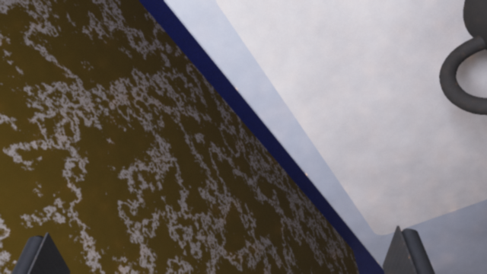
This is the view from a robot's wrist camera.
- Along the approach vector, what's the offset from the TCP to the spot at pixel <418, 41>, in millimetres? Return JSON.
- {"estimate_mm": 184}
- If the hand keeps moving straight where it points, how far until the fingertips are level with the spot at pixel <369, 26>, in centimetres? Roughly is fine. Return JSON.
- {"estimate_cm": 18}
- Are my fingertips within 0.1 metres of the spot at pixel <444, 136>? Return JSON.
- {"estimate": false}
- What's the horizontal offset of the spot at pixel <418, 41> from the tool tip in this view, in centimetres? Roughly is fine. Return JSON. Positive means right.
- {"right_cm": 13}
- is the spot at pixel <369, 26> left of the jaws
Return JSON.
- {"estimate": false}
